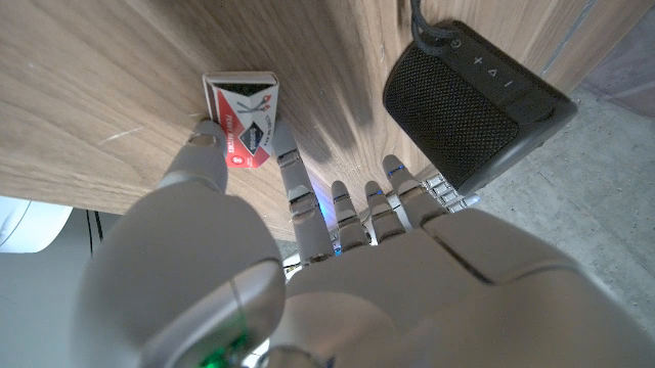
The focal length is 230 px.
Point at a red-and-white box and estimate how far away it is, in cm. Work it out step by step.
Pixel: (239, 91)
Opposite edges: (212, 119), (274, 119)
Span in pixels = 274 - 212 = 62 px
Actual span ≈ 3.1 cm
Depth = focal length · actual span / span in pixels = 230 · 3.1 / 62 = 11.5 cm
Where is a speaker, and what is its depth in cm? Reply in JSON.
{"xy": [478, 111], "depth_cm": 13.7}
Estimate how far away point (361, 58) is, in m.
0.154
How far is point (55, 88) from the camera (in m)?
0.088
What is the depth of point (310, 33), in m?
0.122
